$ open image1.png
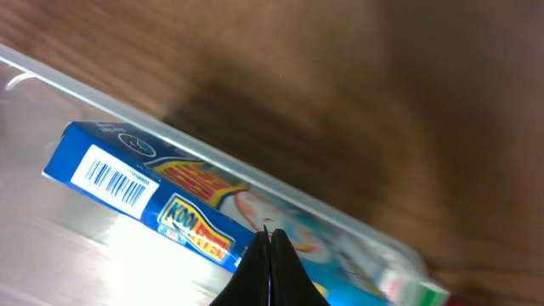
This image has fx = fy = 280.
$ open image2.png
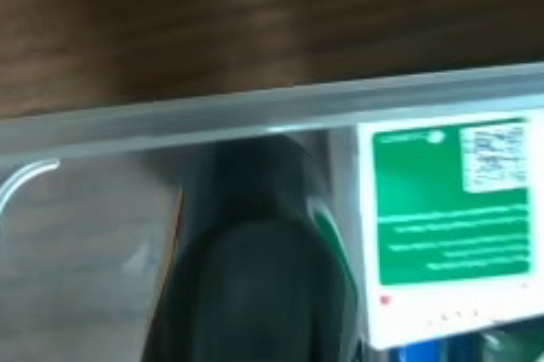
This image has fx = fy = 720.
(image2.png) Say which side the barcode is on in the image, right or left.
right
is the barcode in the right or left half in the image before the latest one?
left
